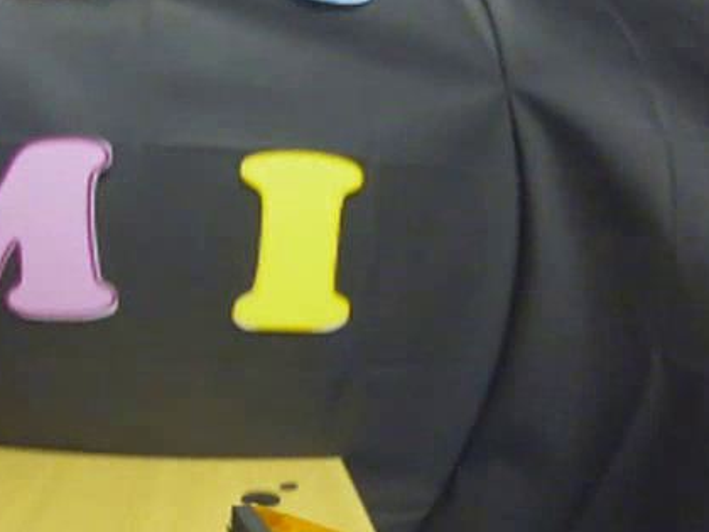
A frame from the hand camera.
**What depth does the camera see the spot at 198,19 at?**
63.7 cm.

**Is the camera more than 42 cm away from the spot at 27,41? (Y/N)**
Y.

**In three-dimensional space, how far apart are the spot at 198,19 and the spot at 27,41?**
24.6 cm.

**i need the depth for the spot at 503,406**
87.3 cm.

